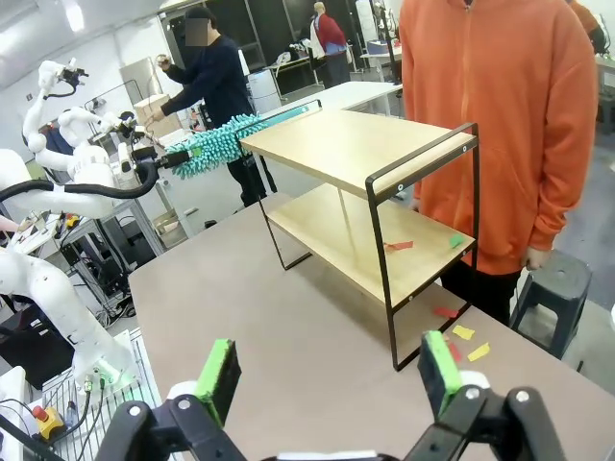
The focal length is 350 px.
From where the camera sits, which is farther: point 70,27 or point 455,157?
point 70,27

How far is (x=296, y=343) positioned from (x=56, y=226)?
2.348 meters

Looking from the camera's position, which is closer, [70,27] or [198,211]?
[198,211]

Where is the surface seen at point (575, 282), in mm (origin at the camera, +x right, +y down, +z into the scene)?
(852, 131, 835)

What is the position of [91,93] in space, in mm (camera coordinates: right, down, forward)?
(-3069, -2184, 4272)

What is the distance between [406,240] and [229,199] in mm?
2406

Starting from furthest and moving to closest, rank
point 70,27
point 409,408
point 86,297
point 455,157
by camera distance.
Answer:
point 70,27
point 86,297
point 409,408
point 455,157

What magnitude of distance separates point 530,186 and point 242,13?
5621 millimetres

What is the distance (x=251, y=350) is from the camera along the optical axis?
70.0 centimetres

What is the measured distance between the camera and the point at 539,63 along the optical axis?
0.372 m

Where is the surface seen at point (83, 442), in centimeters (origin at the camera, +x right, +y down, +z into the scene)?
(-59.9, 56.3, 72.8)

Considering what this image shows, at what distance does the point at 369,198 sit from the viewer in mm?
356

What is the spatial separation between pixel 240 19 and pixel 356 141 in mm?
5479

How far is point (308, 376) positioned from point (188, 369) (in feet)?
0.924

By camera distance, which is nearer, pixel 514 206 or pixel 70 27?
pixel 514 206

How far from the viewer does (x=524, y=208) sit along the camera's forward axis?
51.3 cm

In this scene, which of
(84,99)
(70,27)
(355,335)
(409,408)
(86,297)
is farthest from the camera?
(84,99)

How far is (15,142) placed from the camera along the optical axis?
12.570 ft

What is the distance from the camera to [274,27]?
16.459 feet

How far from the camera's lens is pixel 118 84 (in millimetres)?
4446

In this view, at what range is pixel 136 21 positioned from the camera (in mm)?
4170

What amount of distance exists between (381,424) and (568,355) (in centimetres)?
115.3

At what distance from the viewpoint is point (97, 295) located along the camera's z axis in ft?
7.786
